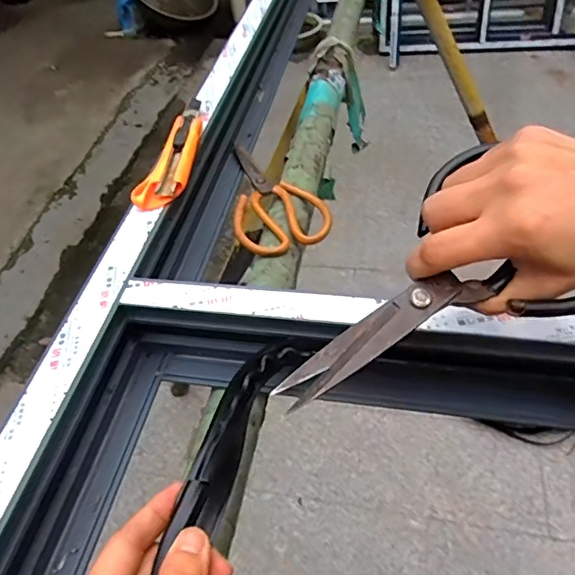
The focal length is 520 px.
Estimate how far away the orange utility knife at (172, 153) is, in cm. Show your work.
Opposite edges: (201, 102), (137, 208)
True size parallel to the image plane ≈ 12.6 cm
Apparent size = √((201 − 137)² + (208 − 102)²) = 124 px
Distance from the camera = focal length × true size / apparent size = 520 × 12.6 / 124 = 52.8 cm
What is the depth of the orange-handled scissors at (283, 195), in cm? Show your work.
Opposite edges: (234, 156), (332, 219)
True size parallel to the image plane ≈ 13.2 cm
Apparent size = √((332 − 234)² + (219 − 156)²) = 117 px
Distance from the camera = focal length × true size / apparent size = 520 × 13.2 / 117 = 58.7 cm
